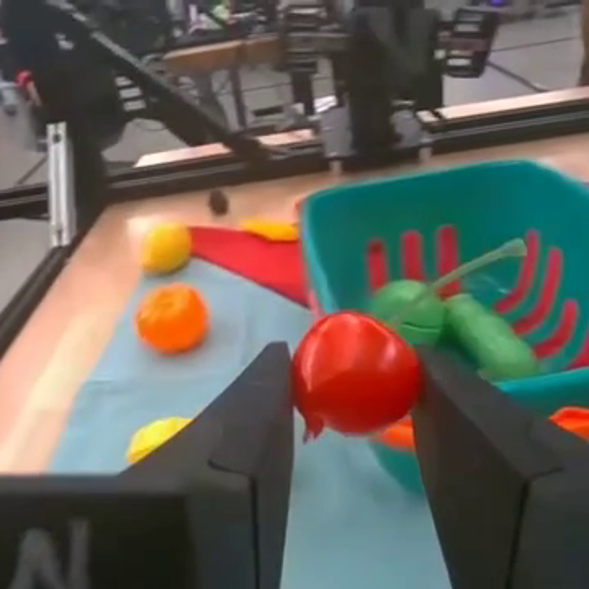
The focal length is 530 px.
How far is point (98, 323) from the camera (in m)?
0.447
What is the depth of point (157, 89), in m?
0.609
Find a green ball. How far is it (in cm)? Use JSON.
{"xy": [422, 326], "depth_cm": 32.5}
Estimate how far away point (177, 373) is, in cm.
37.2
